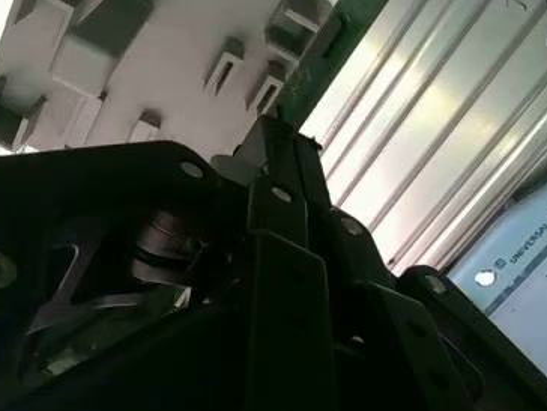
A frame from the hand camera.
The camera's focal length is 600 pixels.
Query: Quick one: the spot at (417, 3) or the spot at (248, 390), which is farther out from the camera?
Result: The spot at (417, 3), by depth.
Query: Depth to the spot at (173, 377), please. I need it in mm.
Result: About 74 mm from the camera.
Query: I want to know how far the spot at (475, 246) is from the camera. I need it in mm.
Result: 513 mm from the camera.
